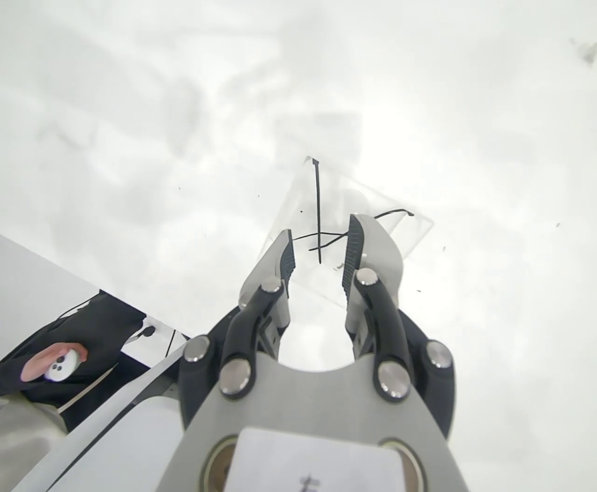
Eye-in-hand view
The spot at x=349, y=370 lies at roughly 6 cm from the camera.
The depth of the spot at x=314, y=298 is 21 cm.
The distance between the lens and the spot at x=168, y=297 is 25 cm.
The extra depth of the spot at x=532, y=440 over the spot at x=252, y=145 is 7 cm.
The camera is separated from the spot at x=236, y=267 by 21 cm.
